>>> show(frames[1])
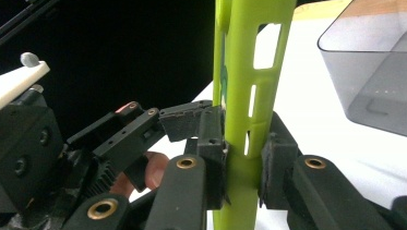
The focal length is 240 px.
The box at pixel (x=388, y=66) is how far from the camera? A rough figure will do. It's about 167 mm away.
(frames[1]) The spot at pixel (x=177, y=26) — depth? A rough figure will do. Around 937 mm.
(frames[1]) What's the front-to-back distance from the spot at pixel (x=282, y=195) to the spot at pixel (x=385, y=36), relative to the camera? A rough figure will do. Depth difference is 193 mm.
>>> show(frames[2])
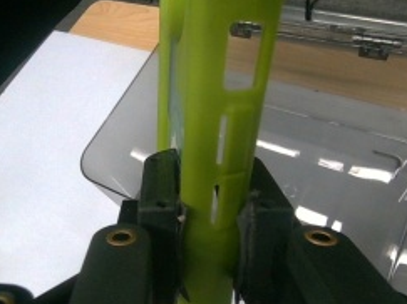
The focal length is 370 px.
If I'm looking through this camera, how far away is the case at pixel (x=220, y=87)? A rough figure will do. 69 mm or so.
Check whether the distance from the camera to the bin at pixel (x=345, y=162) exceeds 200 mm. Yes.
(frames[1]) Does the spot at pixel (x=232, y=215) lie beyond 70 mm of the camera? Yes.
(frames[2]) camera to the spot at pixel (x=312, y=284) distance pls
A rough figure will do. Looks like 63 mm.
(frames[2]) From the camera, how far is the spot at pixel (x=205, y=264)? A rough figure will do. 86 mm, roughly.
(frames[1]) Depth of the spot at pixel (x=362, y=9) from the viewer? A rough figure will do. About 232 mm.
